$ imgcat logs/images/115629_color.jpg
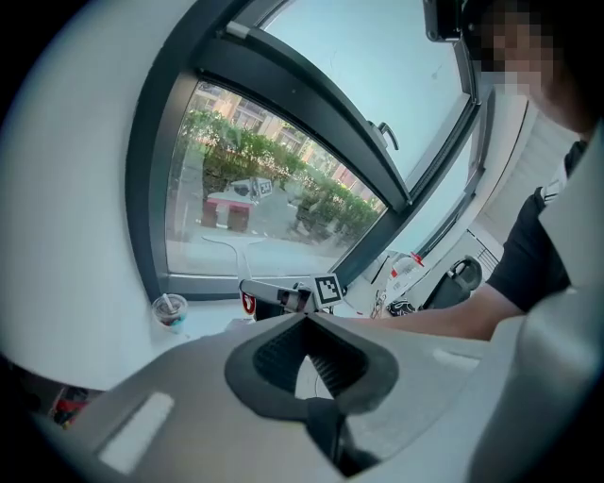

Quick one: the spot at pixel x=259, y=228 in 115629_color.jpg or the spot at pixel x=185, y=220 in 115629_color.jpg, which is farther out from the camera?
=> The spot at pixel x=259, y=228 in 115629_color.jpg is more distant.
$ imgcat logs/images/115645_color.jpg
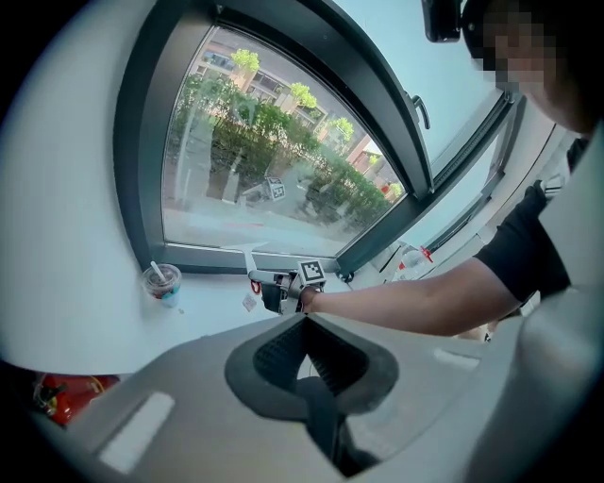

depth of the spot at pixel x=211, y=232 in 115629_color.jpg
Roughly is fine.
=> Around 41 centimetres.
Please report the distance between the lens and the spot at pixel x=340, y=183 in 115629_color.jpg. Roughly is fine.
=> Roughly 50 centimetres.
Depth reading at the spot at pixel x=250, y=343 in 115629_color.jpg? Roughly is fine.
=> 6 centimetres, roughly.
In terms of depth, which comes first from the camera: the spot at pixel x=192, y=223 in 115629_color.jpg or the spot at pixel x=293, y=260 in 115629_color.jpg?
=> Should be the spot at pixel x=192, y=223 in 115629_color.jpg.
